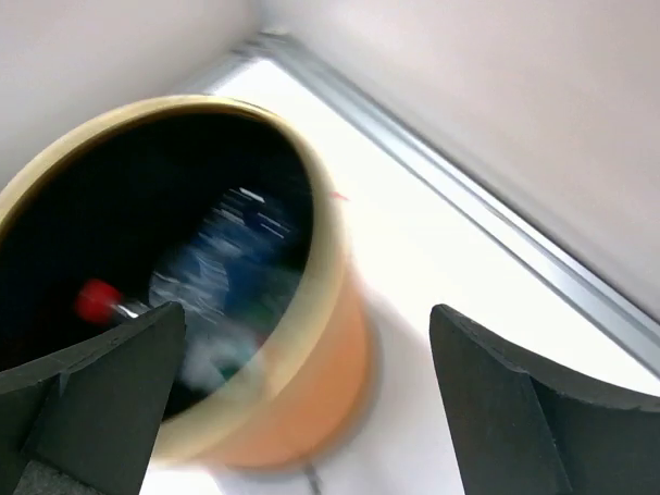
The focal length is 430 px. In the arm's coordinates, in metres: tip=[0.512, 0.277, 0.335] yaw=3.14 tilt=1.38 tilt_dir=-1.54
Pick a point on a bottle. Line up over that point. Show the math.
Bottle: at (214, 274)
Spot straight below the gripper: (326, 354)
Error right in the picture ≈ -0.098 m
Error up in the picture ≈ 0.090 m
Picture right, in the arm's axes = (cos(yaw), sin(yaw)) = (cos(3.14), sin(3.14)) = (-1.000, 0.002)
Picture up, in the arm's axes = (-sin(yaw), cos(yaw)) = (-0.002, -1.000)
Move = error right × picture right + error up × picture up = -0.098 × (-1.000, 0.002) + 0.090 × (-0.002, -1.000) = (0.098, -0.090) m
Target = tip + move = (0.512, 0.277) + (0.098, -0.090) = (0.610, 0.187) m
Length of the move = √(0.098² + (-0.090)²) = 0.133 m
Lined up before the move (within 0.02 m)? 0.133 ≥ 0.02, so no
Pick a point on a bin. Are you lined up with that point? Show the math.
Bin: at (120, 189)
Spot straight below the gripper: (326, 354)
Error right in the picture ≈ -0.157 m
Error up in the picture ≈ 0.138 m
Picture right, in the arm's axes = (cos(yaw), sin(yaw)) = (cos(3.14), sin(3.14)) = (-1.000, 0.002)
Picture up, in the arm's axes = (-sin(yaw), cos(yaw)) = (-0.002, -1.000)
Move = error right × picture right + error up × picture up = -0.157 × (-1.000, 0.002) + 0.138 × (-0.002, -1.000) = (0.157, -0.138) m
Target = tip + move = (0.512, 0.277) + (0.157, -0.138) = (0.669, 0.139) m
Length of the move = √(0.157² + (-0.138)²) = 0.209 m
Lined up (within 0.02 m)? 0.209 ≥ 0.02, so no
